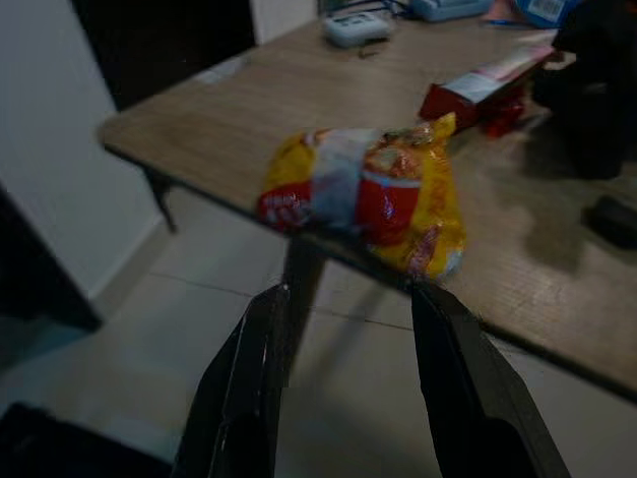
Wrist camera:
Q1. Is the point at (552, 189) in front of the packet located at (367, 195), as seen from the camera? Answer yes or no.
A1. no

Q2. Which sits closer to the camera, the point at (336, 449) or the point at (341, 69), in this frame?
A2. the point at (341, 69)

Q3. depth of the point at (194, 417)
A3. 0.069 m

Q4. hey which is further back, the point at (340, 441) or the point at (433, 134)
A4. the point at (340, 441)

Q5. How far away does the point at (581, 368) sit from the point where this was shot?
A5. 0.166 m

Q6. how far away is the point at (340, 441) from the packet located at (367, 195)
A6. 0.765 m

